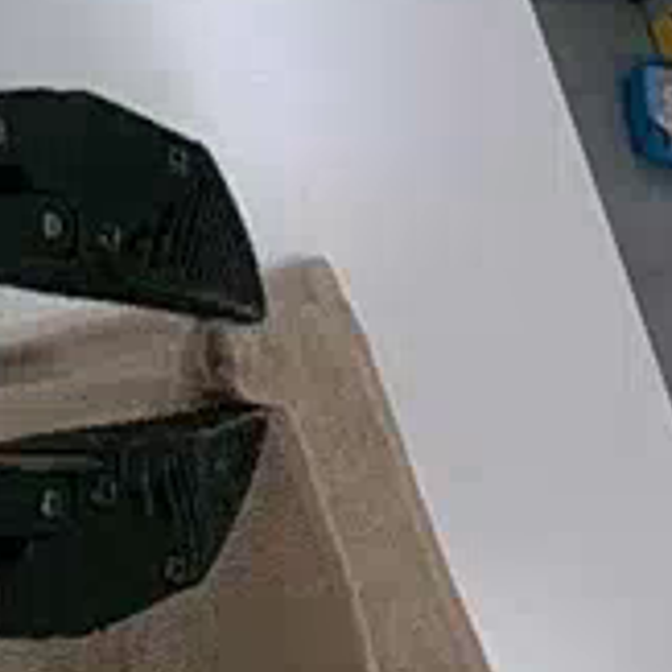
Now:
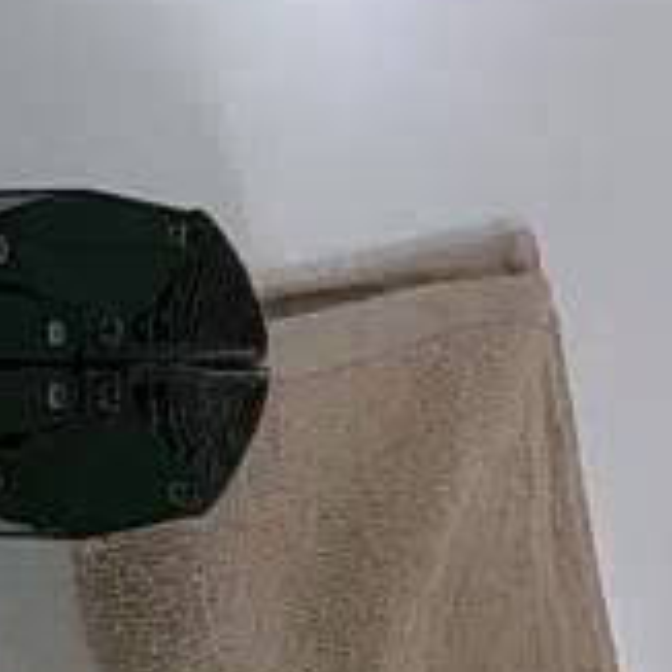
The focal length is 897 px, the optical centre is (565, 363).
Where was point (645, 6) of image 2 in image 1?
[419, 37]
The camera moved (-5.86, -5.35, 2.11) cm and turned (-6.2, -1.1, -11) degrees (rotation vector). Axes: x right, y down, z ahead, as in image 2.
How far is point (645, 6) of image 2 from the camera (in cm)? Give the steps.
Match in image 1: (419, 37)
Lens distortion: small
Without the rotation = (419, 37) rotated by (6.2, 1.1, 11) degrees = (507, -98)
Parallax in x = 507 - 645 = -138 px
Pixels from centre = 507 - 565 = -58 px
Depth = (focal length * move right - pixels from centre * move ahead) / parallax = (897 * (-5.86) - (-58) * 2.11) / (-138) = (-5256.42 - (-122.38)) / (-138) = -5134.04 / (-138) = 37.2 cm
